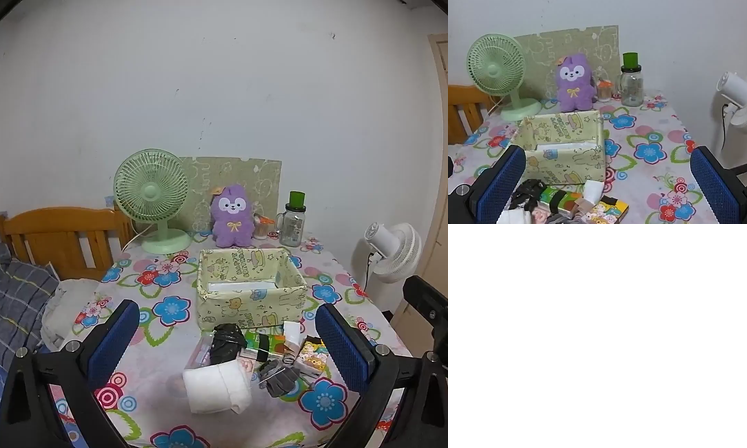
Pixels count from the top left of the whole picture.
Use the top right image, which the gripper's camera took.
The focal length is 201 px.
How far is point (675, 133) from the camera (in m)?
0.529
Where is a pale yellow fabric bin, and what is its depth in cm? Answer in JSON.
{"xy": [564, 150], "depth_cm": 34.7}
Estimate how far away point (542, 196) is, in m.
0.317
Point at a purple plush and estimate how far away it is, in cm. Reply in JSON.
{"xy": [574, 83], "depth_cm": 70.1}
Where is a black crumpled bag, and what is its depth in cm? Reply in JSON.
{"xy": [527, 191], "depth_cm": 31.5}
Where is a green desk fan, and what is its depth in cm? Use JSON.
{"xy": [499, 75], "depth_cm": 57.0}
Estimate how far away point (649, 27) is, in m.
0.753
